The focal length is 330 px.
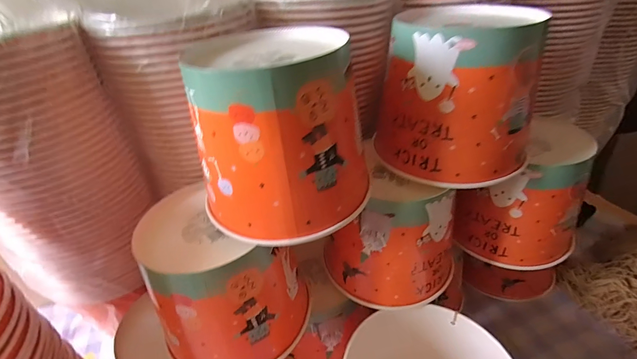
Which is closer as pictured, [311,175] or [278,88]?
[278,88]

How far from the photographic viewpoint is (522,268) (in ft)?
1.299

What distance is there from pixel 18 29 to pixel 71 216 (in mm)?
175

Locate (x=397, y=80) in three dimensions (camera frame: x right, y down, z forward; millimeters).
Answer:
(73, -92, 306)

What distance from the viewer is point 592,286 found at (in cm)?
48.4

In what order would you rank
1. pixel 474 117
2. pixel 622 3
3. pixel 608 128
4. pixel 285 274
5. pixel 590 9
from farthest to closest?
pixel 608 128, pixel 622 3, pixel 590 9, pixel 285 274, pixel 474 117

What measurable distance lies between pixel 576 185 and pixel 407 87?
216 millimetres

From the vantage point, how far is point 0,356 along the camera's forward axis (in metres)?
0.261

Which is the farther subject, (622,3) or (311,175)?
(622,3)

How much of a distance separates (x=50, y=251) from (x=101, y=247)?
4.5 cm

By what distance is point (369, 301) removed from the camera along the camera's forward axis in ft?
1.184

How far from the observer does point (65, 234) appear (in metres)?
0.345

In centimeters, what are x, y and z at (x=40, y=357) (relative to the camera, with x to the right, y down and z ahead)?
(-25.1, 16.0, 29.8)

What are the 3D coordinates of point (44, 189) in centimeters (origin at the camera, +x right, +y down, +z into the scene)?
(-25.7, 1.0, 30.9)

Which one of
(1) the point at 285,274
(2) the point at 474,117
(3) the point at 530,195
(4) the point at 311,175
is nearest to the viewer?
(4) the point at 311,175

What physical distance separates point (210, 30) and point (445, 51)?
0.205 metres

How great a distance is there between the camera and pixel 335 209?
0.269 metres

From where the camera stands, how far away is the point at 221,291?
0.860 ft

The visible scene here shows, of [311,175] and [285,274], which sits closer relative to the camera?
[311,175]

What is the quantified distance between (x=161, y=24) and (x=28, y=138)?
0.498ft

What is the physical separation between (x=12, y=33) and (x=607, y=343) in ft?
2.436

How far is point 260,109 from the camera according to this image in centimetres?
21.5

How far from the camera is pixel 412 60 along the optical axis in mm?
289
